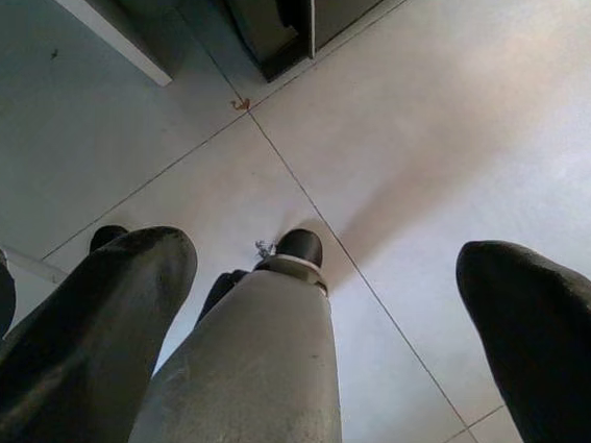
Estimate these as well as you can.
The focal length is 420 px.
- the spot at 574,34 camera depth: 0.57 m
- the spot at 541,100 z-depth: 0.58 m
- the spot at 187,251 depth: 0.10 m
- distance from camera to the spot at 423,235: 0.60 m
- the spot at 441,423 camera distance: 0.61 m
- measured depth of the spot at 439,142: 0.59 m
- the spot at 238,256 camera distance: 0.62 m
